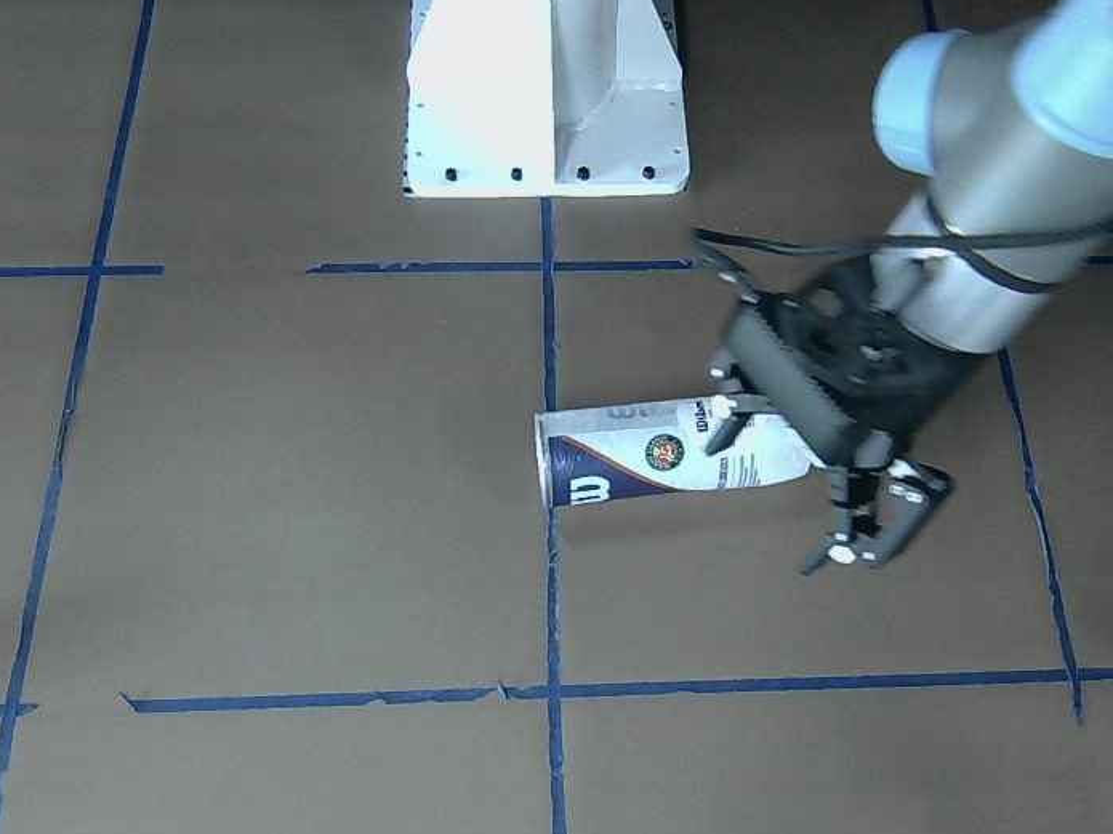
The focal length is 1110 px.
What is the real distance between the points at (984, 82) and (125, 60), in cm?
87.6
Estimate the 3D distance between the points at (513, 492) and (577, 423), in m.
0.09
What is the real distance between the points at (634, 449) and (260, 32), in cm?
62.0
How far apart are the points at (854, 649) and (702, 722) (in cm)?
13.4
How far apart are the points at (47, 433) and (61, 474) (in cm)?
4.4
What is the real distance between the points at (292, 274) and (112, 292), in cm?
15.4
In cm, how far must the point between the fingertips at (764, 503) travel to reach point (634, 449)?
20.7
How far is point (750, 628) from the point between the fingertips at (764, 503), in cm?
22.1
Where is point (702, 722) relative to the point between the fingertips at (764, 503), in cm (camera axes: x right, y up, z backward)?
-2.6, -15.6, -17.5
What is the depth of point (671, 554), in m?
0.88
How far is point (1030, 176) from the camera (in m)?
0.43
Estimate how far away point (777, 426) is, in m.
0.85
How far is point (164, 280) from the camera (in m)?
0.97
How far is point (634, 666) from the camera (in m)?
0.84
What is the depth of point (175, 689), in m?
0.82
